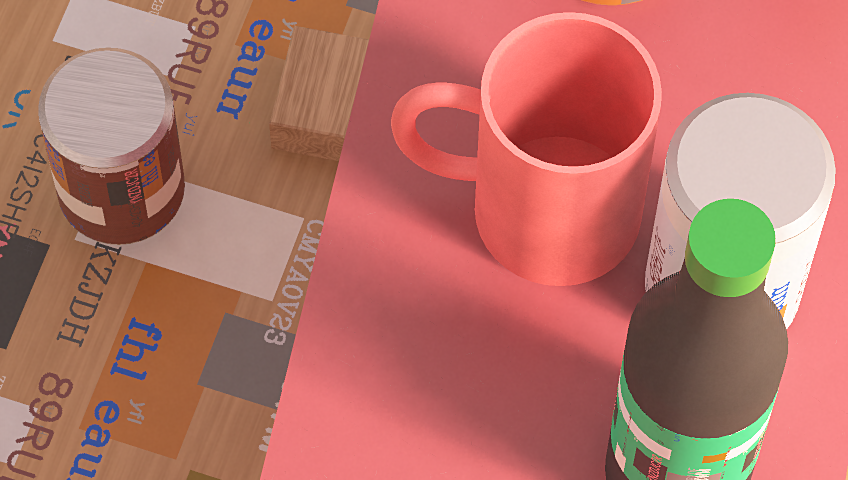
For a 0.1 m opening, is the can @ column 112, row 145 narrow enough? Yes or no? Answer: Yes.
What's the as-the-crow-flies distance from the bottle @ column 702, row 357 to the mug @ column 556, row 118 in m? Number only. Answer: 0.23
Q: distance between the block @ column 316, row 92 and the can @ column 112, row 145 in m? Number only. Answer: 0.15
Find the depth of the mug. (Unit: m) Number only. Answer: 1.32
